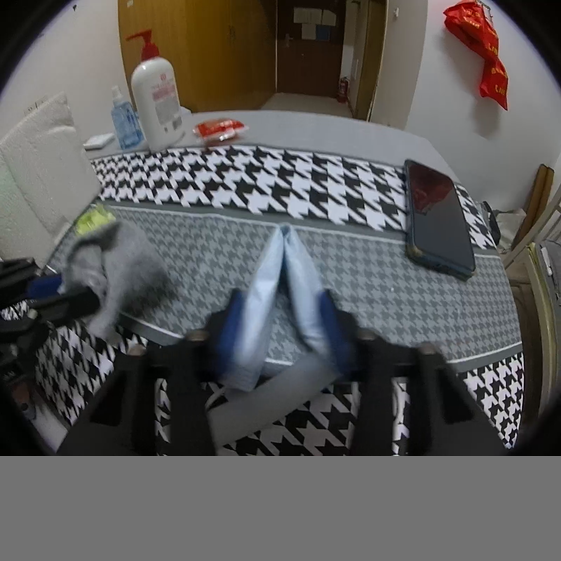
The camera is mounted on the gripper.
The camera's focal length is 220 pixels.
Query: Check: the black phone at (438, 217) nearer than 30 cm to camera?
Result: Yes.
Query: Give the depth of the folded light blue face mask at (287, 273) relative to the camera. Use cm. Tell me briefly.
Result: Roughly 12.9 cm from the viewpoint.
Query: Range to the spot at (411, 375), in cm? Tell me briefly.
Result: Roughly 5.8 cm.
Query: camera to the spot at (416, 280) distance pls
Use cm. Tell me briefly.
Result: 14.4 cm or so.
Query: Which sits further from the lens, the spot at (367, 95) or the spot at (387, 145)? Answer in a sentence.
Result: That would be the spot at (367, 95).
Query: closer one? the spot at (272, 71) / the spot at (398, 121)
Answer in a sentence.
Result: The spot at (398, 121) is nearer the lens.
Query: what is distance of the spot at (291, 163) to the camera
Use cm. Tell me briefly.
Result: Around 23.9 cm.
